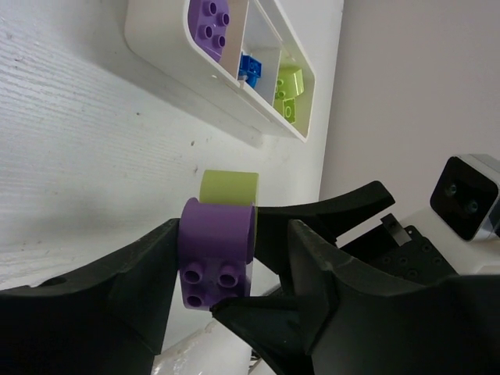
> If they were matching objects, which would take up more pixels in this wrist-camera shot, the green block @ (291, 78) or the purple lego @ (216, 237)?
The purple lego.
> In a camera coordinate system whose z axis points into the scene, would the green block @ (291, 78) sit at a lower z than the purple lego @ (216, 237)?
No.
